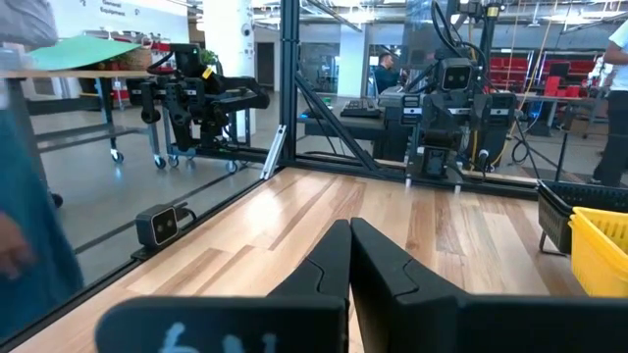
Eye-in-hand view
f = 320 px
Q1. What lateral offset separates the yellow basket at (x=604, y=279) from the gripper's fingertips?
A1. Estimate: 23.6 cm to the right.

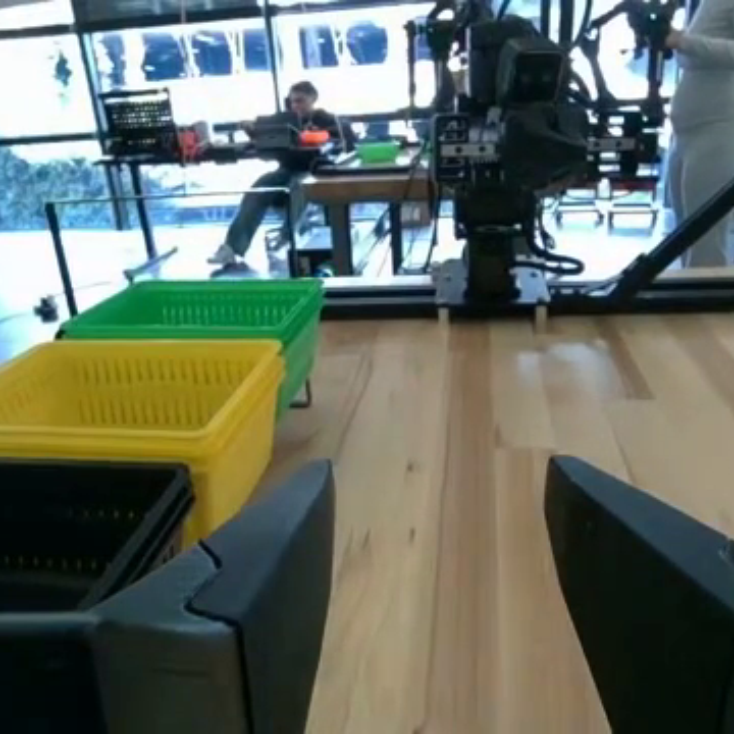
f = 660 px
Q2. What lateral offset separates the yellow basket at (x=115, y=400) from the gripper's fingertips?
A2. Estimate: 17.1 cm to the left.

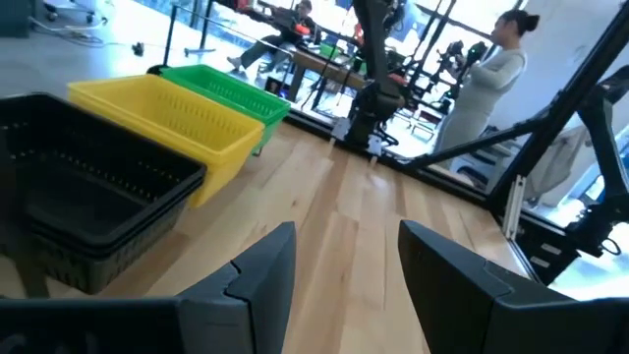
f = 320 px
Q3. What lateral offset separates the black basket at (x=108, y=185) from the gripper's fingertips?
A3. Estimate: 19.9 cm to the left.

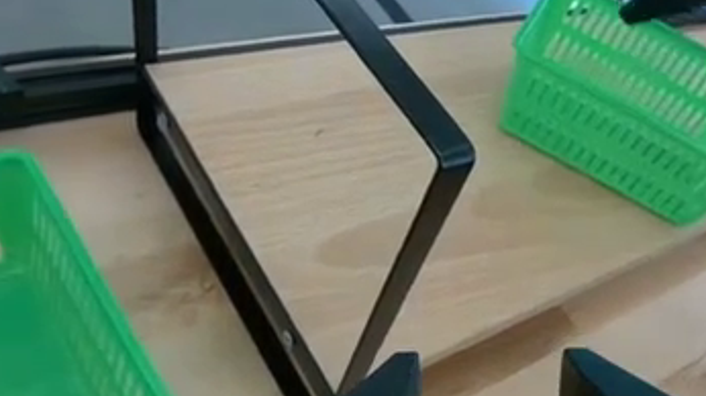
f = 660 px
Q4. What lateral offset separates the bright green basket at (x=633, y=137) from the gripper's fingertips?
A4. Estimate: 10.1 cm to the right.

